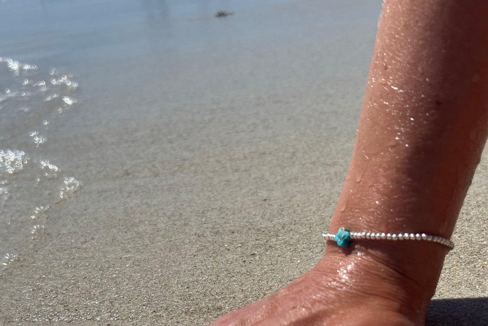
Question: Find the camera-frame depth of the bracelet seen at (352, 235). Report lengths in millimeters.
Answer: It's 446 millimeters away.

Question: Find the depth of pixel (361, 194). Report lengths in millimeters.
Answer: It's 445 millimeters away.

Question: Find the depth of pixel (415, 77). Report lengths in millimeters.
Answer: It's 423 millimeters away.

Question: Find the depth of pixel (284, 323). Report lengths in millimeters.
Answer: It's 423 millimeters away.

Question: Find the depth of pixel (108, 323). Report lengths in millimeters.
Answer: It's 520 millimeters away.

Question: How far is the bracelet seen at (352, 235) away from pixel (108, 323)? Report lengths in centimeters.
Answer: Looks like 15.0 centimeters.

